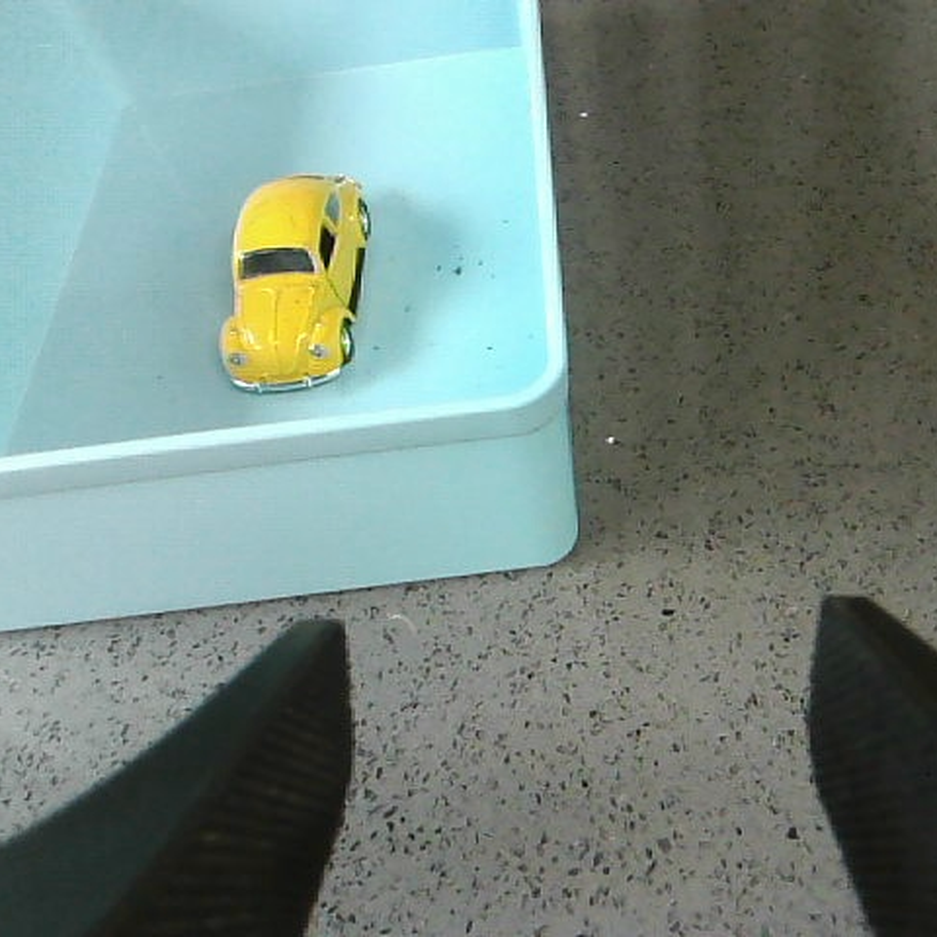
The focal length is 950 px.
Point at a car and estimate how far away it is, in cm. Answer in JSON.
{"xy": [303, 225], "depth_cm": 36.9}
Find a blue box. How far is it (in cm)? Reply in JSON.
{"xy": [147, 487], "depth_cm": 24.9}
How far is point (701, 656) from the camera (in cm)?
29.7
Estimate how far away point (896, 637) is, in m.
0.10
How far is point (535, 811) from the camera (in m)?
0.28
